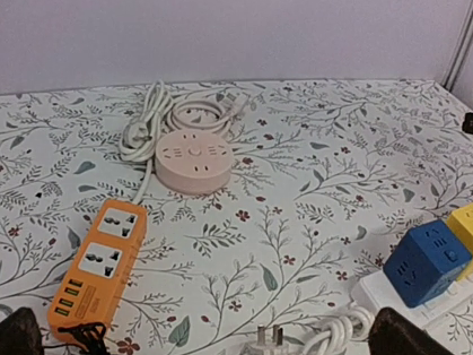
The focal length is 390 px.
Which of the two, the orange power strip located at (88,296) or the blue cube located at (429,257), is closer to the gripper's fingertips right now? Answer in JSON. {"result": "orange power strip"}
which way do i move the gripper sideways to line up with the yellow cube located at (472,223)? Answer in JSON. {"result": "right"}
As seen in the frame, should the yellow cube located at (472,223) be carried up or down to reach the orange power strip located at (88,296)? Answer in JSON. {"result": "down"}
